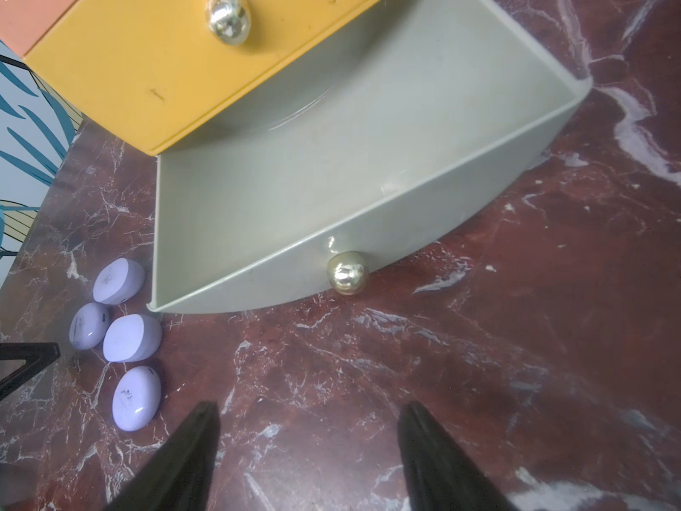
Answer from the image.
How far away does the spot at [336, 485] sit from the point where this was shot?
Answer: 18.1 centimetres
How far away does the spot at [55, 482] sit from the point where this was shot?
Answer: 26.0 centimetres
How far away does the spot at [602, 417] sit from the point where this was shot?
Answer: 15.5 centimetres
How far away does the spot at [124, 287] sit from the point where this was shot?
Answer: 28.4 centimetres
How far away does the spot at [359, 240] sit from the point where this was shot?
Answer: 14.9 centimetres
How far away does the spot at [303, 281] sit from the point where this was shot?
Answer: 17.3 centimetres
